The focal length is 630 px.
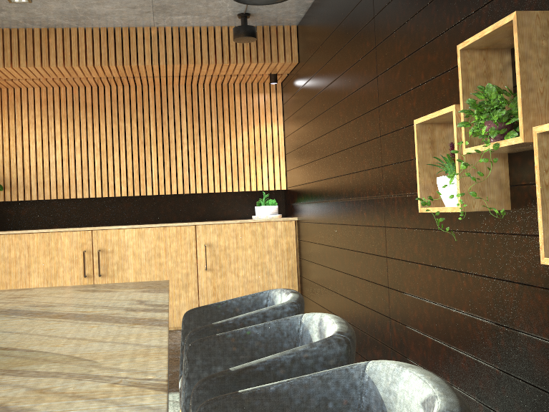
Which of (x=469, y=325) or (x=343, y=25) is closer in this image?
(x=469, y=325)

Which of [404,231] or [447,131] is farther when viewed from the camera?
[404,231]

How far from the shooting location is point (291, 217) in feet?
26.7

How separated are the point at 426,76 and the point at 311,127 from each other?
121 inches

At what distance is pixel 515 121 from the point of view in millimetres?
2677

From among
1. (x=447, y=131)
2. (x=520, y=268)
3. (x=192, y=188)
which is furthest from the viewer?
(x=192, y=188)

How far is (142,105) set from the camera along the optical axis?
8.32 metres

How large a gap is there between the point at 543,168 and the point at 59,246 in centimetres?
616

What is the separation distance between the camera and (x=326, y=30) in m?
6.02

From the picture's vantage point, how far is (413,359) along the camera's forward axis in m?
4.25

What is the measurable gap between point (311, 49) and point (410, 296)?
3363 mm

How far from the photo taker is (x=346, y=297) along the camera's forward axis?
5.81m

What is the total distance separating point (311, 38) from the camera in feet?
21.8

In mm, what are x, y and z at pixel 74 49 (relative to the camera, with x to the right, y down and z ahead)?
(-2210, -1734, 6895)

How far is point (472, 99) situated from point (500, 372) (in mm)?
1361

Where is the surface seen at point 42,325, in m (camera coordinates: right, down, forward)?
(-0.99, 0.51, 2.69)

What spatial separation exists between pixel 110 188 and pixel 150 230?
0.96 metres

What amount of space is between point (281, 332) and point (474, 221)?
123 centimetres

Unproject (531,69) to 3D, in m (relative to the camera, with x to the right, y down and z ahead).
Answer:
(0.95, -0.51, 2.39)

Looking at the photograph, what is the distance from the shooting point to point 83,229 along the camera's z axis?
7383 millimetres

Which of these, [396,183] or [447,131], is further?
[396,183]

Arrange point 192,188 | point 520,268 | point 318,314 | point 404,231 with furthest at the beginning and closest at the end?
point 192,188 > point 404,231 > point 520,268 > point 318,314

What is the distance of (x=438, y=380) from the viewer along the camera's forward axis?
62.6 inches
